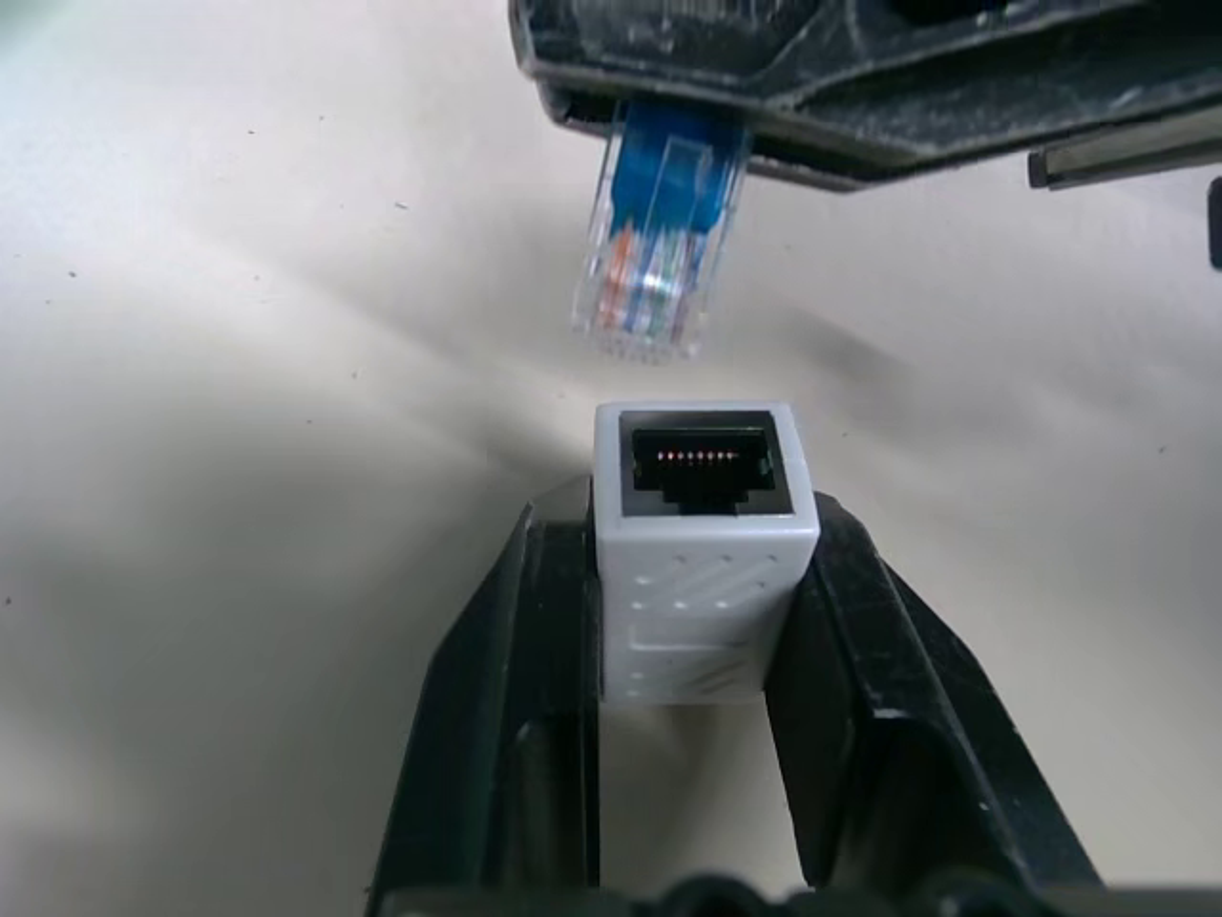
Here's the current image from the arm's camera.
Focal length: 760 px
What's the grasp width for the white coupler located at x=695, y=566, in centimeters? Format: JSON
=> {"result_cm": 2}
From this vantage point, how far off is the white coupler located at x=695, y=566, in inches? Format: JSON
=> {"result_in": 3}
